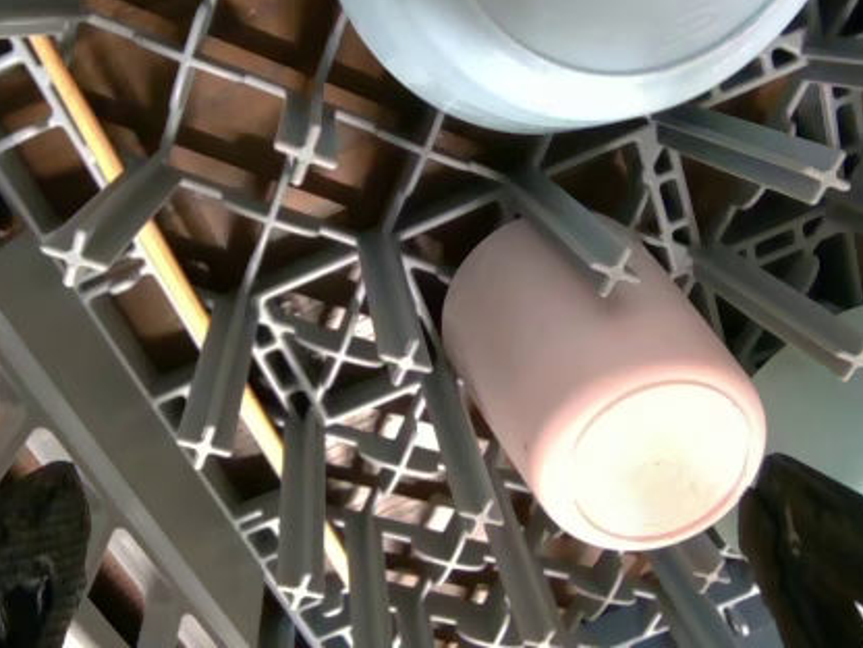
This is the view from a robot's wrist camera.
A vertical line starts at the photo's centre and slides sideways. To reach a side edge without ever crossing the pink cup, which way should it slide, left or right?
left
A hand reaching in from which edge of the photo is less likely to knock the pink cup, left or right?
left
